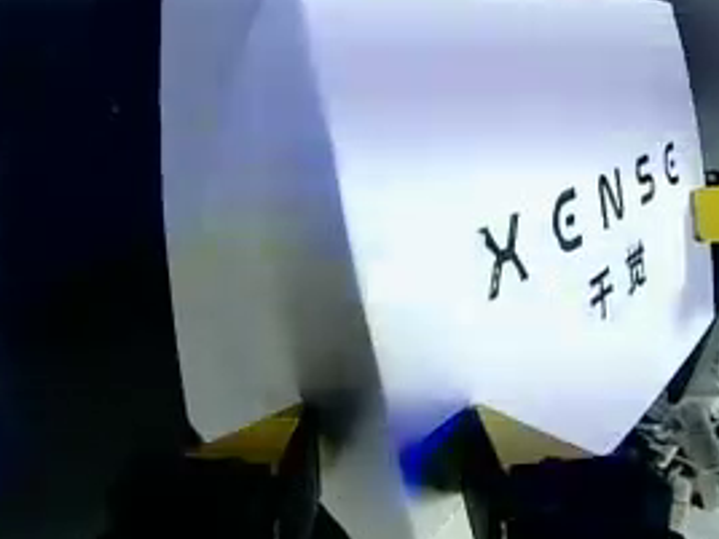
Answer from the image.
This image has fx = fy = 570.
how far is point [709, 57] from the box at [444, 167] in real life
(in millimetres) ~413 millimetres.
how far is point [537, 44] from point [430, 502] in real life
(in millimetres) ~100 millimetres.
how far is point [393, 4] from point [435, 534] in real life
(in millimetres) ~101 millimetres.
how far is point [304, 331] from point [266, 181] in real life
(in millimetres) ~28 millimetres.
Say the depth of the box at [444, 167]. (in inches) ~3.9 inches.
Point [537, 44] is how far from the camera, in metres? ~0.114 metres.
